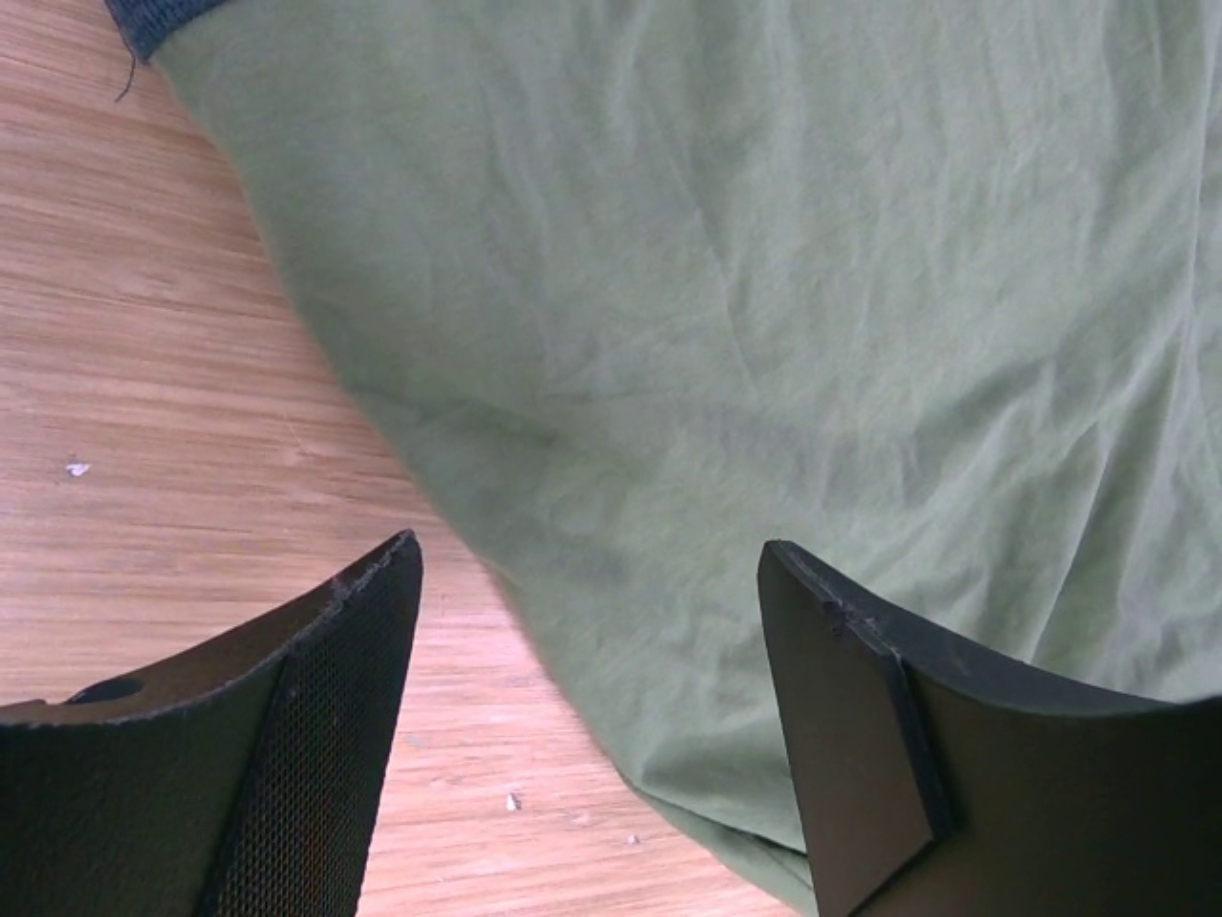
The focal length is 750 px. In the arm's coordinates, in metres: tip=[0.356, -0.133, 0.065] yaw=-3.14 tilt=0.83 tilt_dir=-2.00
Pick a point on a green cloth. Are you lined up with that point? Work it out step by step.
Green cloth: at (680, 281)
Where the gripper would land if lowered vertically: (513, 506)
Gap right in the picture: about 0.047 m
Gap up in the picture: about 0.059 m
Picture right, in the arm's axes = (cos(yaw), sin(yaw)) = (cos(-3.14), sin(-3.14)) = (-1.000, -0.002)
Picture up, in the arm's axes = (-sin(yaw), cos(yaw)) = (0.002, -1.000)
Move = gap right * picture right + gap up * picture up = 0.047 * (-1.000, -0.002) + 0.059 * (0.002, -1.000) = (-0.047, -0.059) m
Goal = tip + move = (0.356, -0.133) + (-0.047, -0.059) = (0.309, -0.192) m
Length of the move = sqrt((-0.047)^2 + (-0.059)^2) = 0.075 m
Lined up (within 0.02 m)? 0.075 >= 0.02, so no
